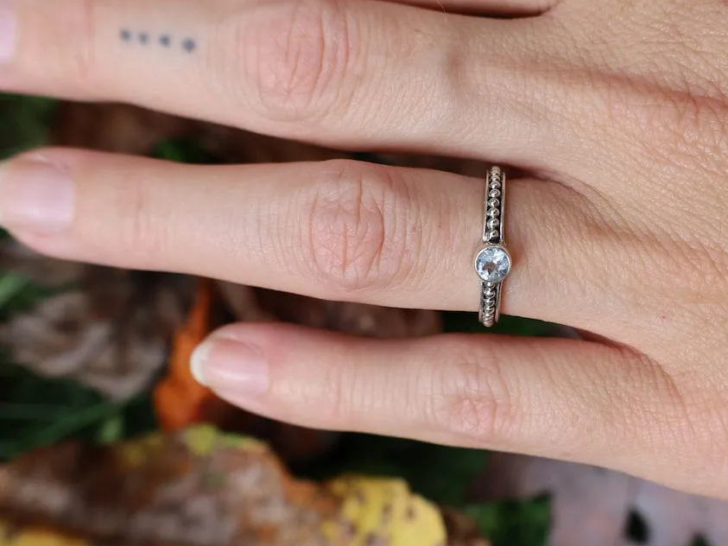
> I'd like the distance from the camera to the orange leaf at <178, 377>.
199 mm
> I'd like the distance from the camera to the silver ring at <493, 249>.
178 mm
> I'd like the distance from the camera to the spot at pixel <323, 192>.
180 mm
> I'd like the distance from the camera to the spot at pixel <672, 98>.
182 mm
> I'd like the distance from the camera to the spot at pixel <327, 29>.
182 mm
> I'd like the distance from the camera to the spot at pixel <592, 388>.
184 mm
